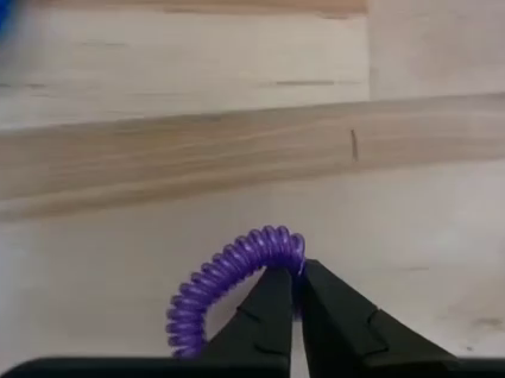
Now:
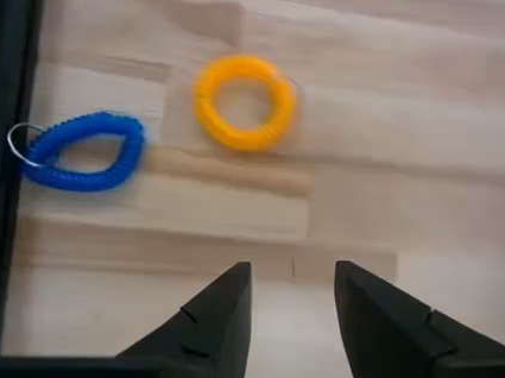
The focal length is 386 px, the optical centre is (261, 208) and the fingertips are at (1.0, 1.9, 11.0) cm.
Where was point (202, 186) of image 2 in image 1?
[160, 20]
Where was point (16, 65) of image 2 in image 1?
out of view
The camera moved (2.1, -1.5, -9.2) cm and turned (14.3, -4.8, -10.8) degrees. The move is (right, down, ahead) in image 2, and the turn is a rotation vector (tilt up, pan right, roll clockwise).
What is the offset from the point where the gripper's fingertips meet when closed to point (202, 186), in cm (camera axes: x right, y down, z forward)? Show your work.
In image 1: (160, 20)
Lens distortion: small
Without the rotation = (160, 20) rotated by (-14.3, 4.8, 10.8) degrees = (226, 119)
Parallax in y = 119 - 186 = -67 px
Pixels from centre = 119 - 208 = -89 px
Depth = (focal length × move down - pixels from centre × move ahead) / parallax = (386 × (-1.5) - (-89) × (-9.2)) / (-67) = (-579 - 818.8) / (-67) = -1397.8 / (-67) = 20.9 cm
Right of the camera = (x - centre x) × depth / focal length = (202 - 261) × 20.9 / 386 = -3.2 cm
Down from the camera = (y - centre y) × depth / focal length = (186 - 208) × 20.9 / 386 = -1.2 cm
Offset = (right, down, depth) - fingertips = (-3.2, -1.2, 20.9) - (1.0, 1.9, 11.0) = (-4.2, -3.1, 9.9) cm
Between the fingers? no
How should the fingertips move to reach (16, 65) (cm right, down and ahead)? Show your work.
In image 1: out of view, so can't triangulate
Depth ≈ 18.0 cm
Right of the camera ≈ -11.6 cm
Down from the camera ≈ -6.7 cm
Offset = (right, down, depth) - fingertips = (-11.6, -6.7, 18.0) - (1.0, 1.9, 11.0) = (-12.6, -8.6, 7.0) cm
Between the fingers? no
